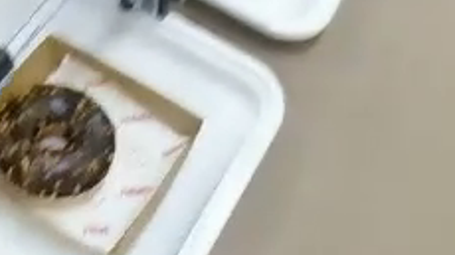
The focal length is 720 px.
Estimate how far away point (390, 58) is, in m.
0.65
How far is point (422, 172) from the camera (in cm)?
60.1
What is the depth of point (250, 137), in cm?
55.4
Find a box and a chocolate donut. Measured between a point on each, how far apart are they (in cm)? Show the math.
Box: at (157, 131), depth ≈ 55.6 cm
Chocolate donut: at (50, 141), depth ≈ 50.8 cm
Offset across the image ≈ 7.3 cm
Depth offset = 55.6 - 50.8 = 4.8 cm
Total distance = √(offset across the image² + depth offset²) = √(7.3² + 4.8²) = 8.7 cm
